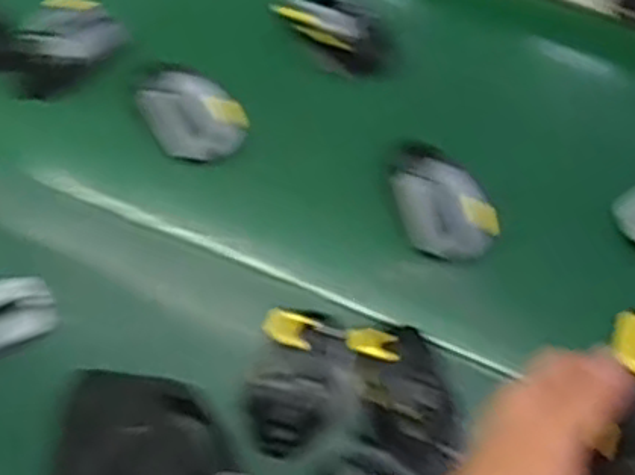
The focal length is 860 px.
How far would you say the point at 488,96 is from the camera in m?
0.946

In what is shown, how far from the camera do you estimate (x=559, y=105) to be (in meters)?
0.933

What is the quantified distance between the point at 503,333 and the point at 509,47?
1.108ft

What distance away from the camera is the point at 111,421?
661 millimetres

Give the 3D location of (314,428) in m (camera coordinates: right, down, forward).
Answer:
(-0.002, 0.154, 0.687)

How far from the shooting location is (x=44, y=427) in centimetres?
72.7

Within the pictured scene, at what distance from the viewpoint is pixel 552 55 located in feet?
2.970

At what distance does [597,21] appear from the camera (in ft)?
2.857

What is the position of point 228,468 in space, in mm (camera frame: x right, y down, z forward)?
(-71, 182, 674)

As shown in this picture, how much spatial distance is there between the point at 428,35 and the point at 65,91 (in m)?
0.386

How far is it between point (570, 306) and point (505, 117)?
238mm

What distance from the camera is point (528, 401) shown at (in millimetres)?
416

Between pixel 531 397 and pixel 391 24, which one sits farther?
pixel 391 24

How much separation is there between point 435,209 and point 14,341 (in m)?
0.379

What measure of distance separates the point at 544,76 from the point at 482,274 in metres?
0.244

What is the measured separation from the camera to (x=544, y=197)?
989 millimetres

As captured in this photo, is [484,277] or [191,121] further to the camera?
[484,277]

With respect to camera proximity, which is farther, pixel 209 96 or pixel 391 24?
pixel 391 24

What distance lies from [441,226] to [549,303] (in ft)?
1.063

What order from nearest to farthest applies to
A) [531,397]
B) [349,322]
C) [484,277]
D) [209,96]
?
[531,397], [349,322], [209,96], [484,277]

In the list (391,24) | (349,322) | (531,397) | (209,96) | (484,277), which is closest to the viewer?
(531,397)

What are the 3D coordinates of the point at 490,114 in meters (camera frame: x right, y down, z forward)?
(0.191, -0.137, 0.955)

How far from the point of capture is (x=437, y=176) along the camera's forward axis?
0.755 metres
